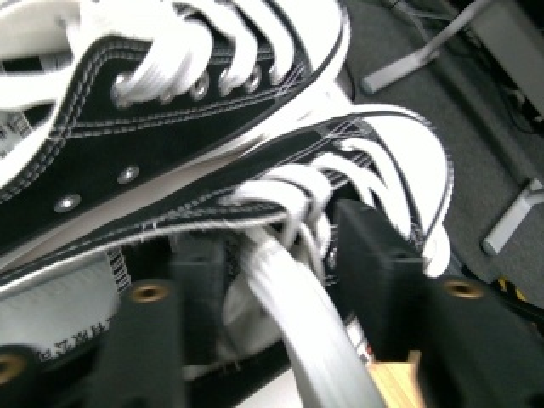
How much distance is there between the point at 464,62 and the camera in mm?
1816

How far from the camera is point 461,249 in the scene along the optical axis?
1.45 m

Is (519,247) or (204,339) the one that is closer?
(204,339)

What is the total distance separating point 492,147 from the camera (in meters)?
1.70

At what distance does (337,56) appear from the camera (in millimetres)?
182

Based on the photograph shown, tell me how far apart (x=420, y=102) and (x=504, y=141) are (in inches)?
19.16

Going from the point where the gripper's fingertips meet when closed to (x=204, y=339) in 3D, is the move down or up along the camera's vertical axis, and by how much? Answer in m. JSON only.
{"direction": "down", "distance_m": 0.020}

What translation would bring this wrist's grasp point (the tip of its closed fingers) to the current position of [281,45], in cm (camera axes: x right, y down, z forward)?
(0.2, -7.7, 4.5)

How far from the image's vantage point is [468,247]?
1.46 metres

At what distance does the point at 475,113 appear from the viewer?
172.4cm

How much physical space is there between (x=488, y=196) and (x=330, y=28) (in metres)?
1.66

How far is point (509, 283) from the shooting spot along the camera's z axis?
4.858ft

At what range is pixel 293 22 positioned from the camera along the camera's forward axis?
17.2 centimetres

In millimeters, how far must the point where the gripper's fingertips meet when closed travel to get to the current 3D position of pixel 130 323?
59

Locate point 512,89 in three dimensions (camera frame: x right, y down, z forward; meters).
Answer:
(1.159, -0.555, 1.847)

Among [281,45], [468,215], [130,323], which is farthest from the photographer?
[468,215]

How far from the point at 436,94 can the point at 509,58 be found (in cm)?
29.5

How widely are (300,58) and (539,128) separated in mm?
2116

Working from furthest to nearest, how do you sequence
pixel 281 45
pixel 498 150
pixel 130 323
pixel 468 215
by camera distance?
pixel 498 150 > pixel 468 215 > pixel 281 45 > pixel 130 323

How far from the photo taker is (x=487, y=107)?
1776 millimetres

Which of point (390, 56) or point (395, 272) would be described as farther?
point (390, 56)

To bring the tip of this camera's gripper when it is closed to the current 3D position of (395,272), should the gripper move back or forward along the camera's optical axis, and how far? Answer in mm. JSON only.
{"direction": "back", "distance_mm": 37}

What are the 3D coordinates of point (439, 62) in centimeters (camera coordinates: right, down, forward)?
(76.2, -65.0, 173.1)

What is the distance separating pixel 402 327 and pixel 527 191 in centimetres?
192.9

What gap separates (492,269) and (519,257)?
17.9 centimetres

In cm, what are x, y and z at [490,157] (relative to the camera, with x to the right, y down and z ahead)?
(95.7, -20.6, 167.5)

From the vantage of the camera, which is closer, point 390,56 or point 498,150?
point 390,56
